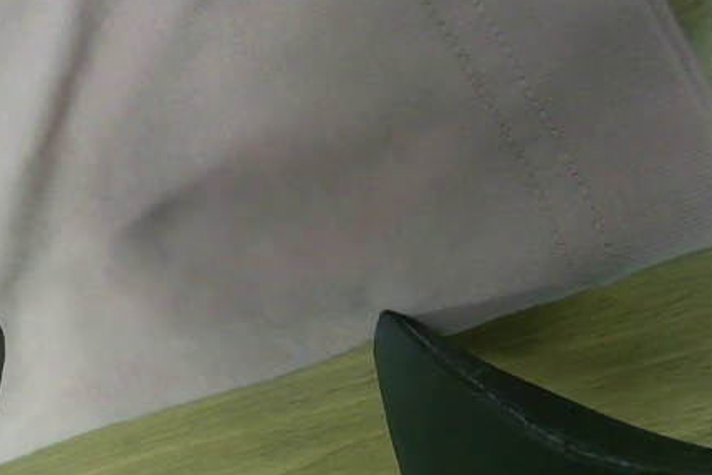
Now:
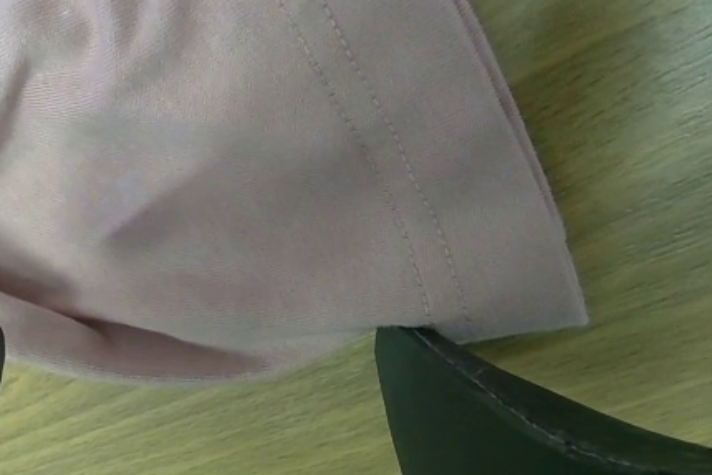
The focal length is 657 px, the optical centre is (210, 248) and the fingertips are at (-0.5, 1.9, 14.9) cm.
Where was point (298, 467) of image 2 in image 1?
[309, 413]
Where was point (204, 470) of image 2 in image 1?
[210, 414]
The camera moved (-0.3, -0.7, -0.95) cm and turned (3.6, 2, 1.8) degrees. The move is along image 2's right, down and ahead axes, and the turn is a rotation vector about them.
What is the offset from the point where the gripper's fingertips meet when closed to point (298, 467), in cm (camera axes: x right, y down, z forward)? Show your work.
In image 1: (309, 413)
Lens distortion: small, but the point shifts too little to triangulate reliably
Depth ≈ 18.4 cm
Right of the camera = (x − centre x) × depth / focal length = (298 − 210) × 18.4 / 657 = 2.5 cm
Down from the camera = (y − centre y) × depth / focal length = (467 − 248) × 18.4 / 657 = 6.1 cm
Offset = (right, down, depth) − fingertips = (2.5, 6.1, 18.4) − (-0.5, 1.9, 14.9) = (3.0, 4.2, 3.5) cm
Is that point where the fingertips would close? no
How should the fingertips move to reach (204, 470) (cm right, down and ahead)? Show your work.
In image 1: (210, 414)
Lens distortion: small, but the point shifts too little to triangulate reliably
Depth ≈ 19.9 cm
Right of the camera = (x − centre x) × depth / focal length = (204 − 210) × 19.9 / 657 = -0.2 cm
Down from the camera = (y − centre y) × depth / focal length = (470 − 248) × 19.9 / 657 = 6.7 cm
Offset = (right, down, depth) − fingertips = (-0.2, 6.7, 19.9) − (-0.5, 1.9, 14.9) = (0.3, 4.8, 5.0) cm
Is that point where the fingertips would close? no
